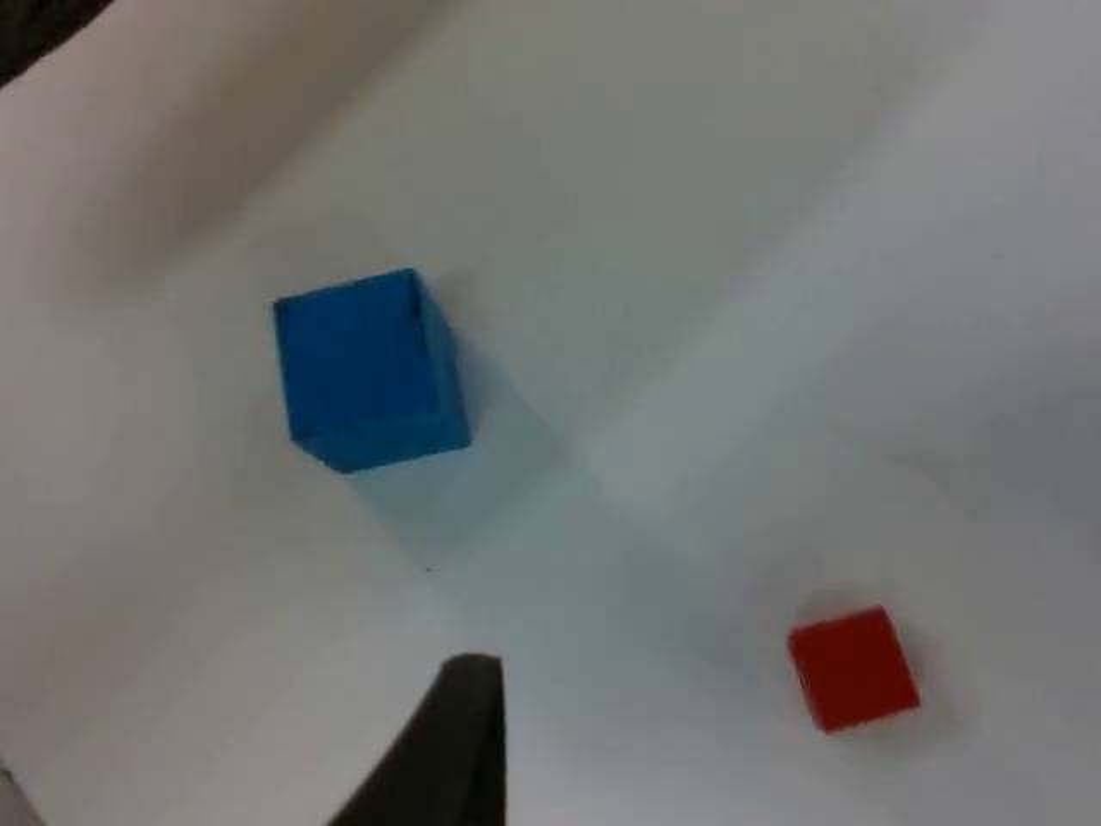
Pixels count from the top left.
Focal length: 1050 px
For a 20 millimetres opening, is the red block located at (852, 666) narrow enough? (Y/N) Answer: N
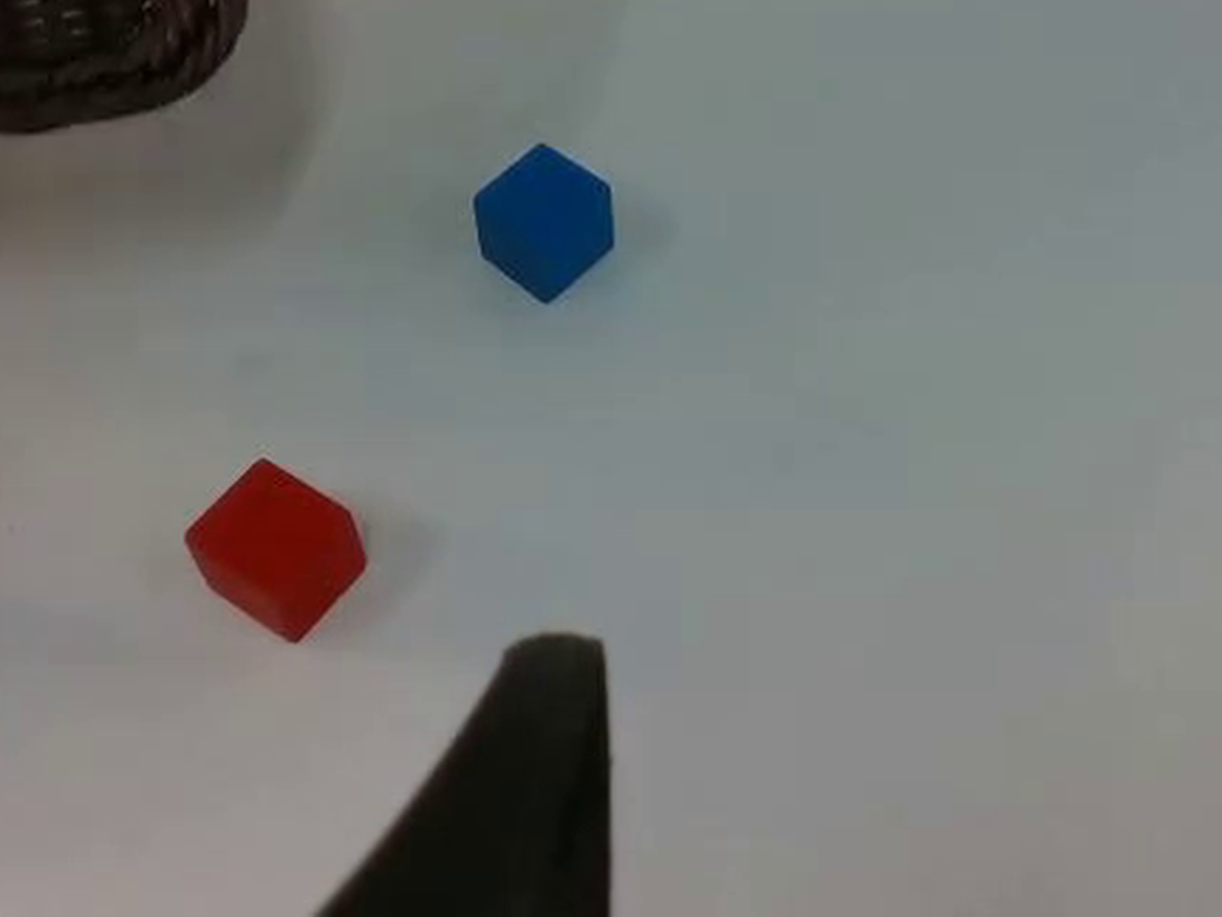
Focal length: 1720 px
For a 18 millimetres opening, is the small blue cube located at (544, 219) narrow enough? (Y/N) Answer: N
